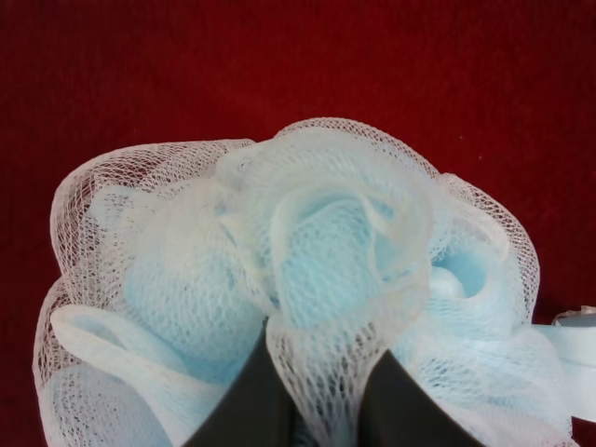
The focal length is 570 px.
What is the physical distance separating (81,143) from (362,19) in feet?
0.421

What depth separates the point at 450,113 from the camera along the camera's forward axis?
21.1cm

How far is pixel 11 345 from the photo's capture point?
0.847 ft

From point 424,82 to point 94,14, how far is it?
14.0cm

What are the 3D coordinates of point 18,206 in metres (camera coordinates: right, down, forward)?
(-0.125, -0.008, 0.254)

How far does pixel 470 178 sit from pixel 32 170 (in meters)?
0.185

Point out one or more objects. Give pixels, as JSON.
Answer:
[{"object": "pouf", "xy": [307, 252]}]

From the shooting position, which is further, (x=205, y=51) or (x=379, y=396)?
(x=205, y=51)

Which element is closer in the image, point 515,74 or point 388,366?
point 388,366

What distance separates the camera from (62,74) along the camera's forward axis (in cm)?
24.6

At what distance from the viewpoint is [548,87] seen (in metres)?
0.203

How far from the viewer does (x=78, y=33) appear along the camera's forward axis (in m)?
0.243

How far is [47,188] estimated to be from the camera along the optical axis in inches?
9.85

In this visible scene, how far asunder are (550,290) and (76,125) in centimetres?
20.1

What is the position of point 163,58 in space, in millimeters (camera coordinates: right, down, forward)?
(-56, -68, 234)

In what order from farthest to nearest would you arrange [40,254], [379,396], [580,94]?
[40,254] → [580,94] → [379,396]

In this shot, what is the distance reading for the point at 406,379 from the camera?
8.4 cm

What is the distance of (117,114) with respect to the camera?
24.1 centimetres
